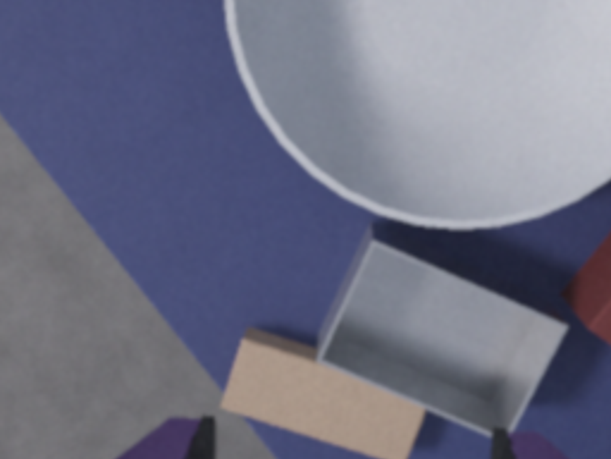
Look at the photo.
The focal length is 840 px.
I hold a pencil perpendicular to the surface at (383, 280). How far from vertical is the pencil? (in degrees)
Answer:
0
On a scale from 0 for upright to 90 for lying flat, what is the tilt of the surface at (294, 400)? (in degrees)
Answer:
90
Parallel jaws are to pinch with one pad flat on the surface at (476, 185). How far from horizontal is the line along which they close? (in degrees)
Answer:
38
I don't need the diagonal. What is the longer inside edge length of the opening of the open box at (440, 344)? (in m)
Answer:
0.08
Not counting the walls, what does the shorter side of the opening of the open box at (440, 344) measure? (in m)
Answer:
0.05
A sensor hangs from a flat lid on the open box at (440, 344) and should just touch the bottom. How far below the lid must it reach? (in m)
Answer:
0.04
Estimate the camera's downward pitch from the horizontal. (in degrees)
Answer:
77
